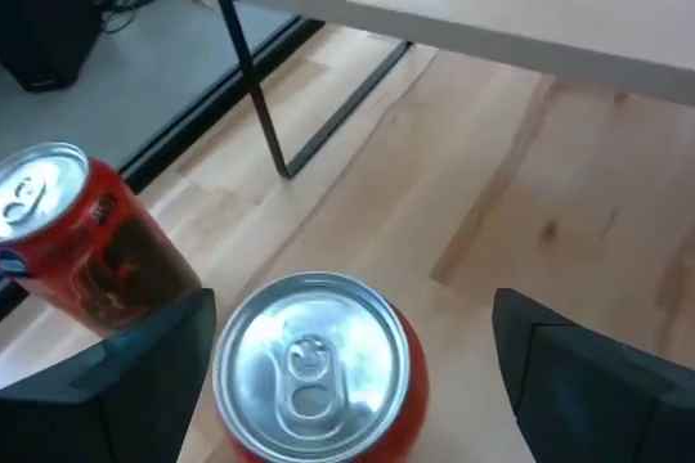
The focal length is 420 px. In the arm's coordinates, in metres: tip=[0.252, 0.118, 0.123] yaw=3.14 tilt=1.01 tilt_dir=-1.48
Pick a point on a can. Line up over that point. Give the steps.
Can: pixel (68, 236)
Spot straight below the gripper: (349, 321)
Offset right in the picture ≈ -0.111 m
Offset up in the picture ≈ 0.050 m
Picture right, in the arm's axes = (cos(yaw), sin(yaw)) = (cos(3.14), sin(3.14)) = (-1.000, 0.002)
Picture up, in the arm's axes = (-sin(yaw), cos(yaw)) = (-0.002, -1.000)
Move = offset right × picture right + offset up × picture up = -0.111 × (-1.000, 0.002) + 0.050 × (-0.002, -1.000) = (0.111, -0.050) m
Target = tip + move = (0.252, 0.118) + (0.111, -0.050) = (0.363, 0.068) m
Distance to move = √(0.111² + (-0.050)²) = 0.122 m
Lined up already (within 0.02 m)? 0.122 ≥ 0.02, so no
